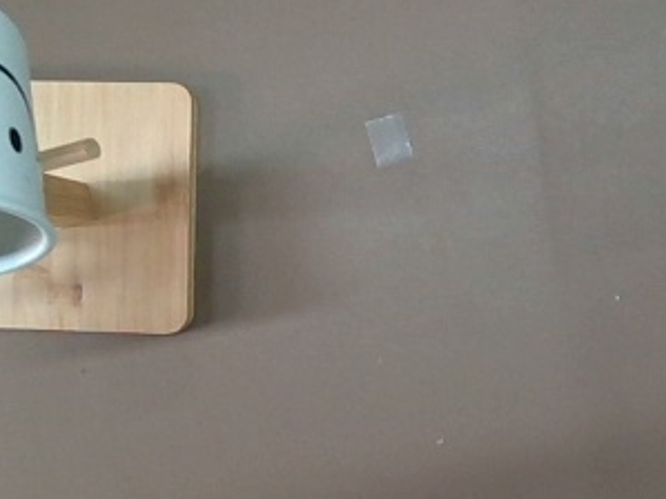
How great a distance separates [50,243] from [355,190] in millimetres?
248

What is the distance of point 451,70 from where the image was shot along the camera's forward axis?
54.8 cm

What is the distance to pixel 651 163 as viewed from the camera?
1.714ft

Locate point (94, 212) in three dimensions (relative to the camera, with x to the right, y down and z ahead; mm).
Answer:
(-149, -22, 576)

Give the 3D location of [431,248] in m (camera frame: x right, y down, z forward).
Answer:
(0.063, 0.000, 0.546)

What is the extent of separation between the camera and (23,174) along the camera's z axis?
321mm

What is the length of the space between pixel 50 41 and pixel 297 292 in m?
0.229

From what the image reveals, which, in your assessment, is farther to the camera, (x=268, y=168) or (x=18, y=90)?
(x=268, y=168)

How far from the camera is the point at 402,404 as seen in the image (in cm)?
54.5

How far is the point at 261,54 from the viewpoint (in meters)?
0.571

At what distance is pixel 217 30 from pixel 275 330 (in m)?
0.195

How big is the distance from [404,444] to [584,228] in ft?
0.585

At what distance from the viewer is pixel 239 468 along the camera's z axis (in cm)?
56.3

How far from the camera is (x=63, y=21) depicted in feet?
1.955

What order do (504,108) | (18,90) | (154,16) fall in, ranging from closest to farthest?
1. (18,90)
2. (504,108)
3. (154,16)

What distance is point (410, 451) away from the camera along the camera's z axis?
0.542 meters

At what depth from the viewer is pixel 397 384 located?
0.546 metres

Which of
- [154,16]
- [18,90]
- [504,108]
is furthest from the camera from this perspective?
[154,16]

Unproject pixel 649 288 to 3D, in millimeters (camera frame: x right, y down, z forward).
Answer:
(197, 24, 519)

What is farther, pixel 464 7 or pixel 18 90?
pixel 464 7

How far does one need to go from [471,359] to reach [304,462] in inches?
4.99

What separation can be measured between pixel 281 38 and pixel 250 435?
0.254m
